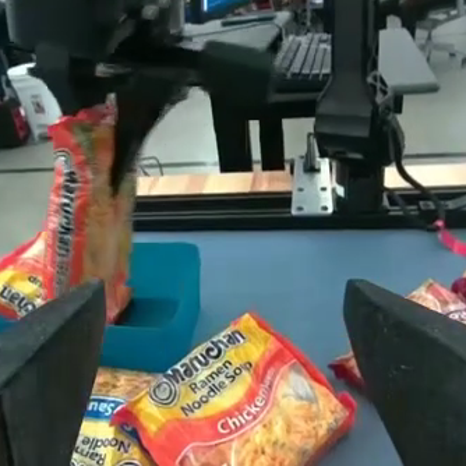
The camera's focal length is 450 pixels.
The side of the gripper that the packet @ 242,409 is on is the right.
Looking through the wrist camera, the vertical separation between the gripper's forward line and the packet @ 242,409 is 17.3 cm down.
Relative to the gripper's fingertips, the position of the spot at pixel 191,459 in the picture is lower.
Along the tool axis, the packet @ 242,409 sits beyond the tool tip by 15.0 cm.
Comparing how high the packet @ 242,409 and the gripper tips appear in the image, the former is lower.
